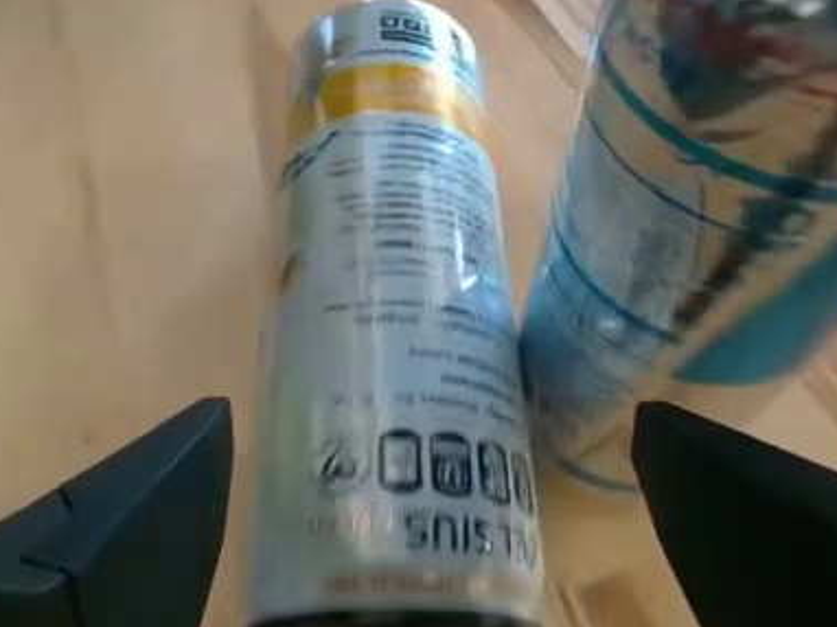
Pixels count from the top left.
In the wrist-mounted camera's frame, is an up or a down shift needed to point at the can @ (397,575)? Answer in JSON. Answer: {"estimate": "down"}
How far must the arm move sideways so the gripper is aligned with the can @ (397,575) (inches)? Answer in JSON. Count right as positive. Answer: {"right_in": -0.3}
